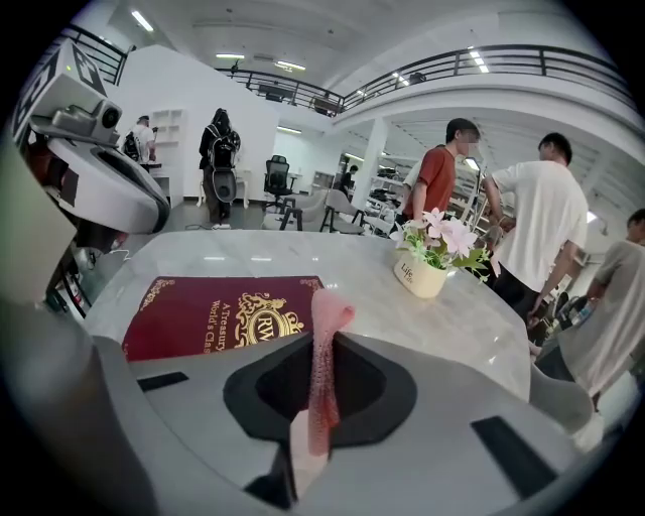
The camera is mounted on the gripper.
The crest at column 251, row 314 lies at roughly 141 mm from the camera.
Checking pixel column 258, row 238 against pixel column 318, row 346, the farther from the camera turns out to be pixel column 258, row 238.
Relative to the camera, the thin pink cloth at column 326, row 348 sits at a depth of 87 mm.
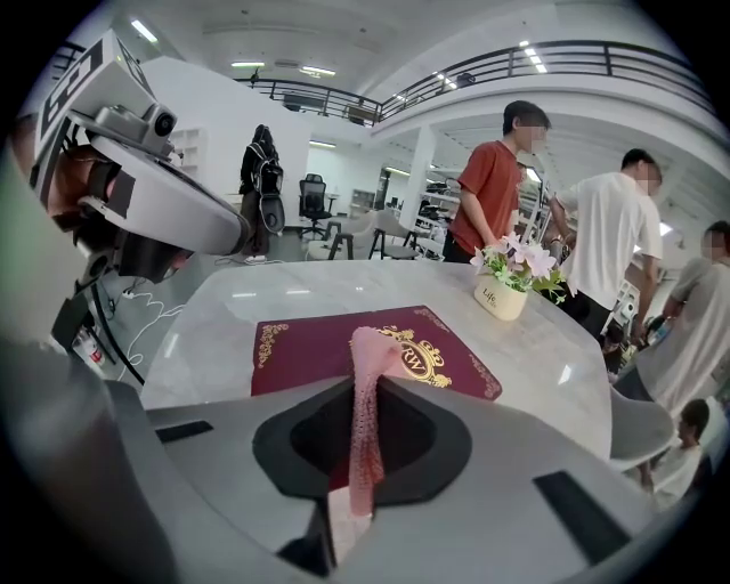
The pink cloth at column 367, row 399 lies at roughly 87 mm from the camera.
Checking pixel column 465, row 146 against pixel column 431, row 334, the farther from the camera turns out to be pixel column 465, row 146.
Relative to the camera, pixel column 350, row 185 sits at a depth of 4259 mm.
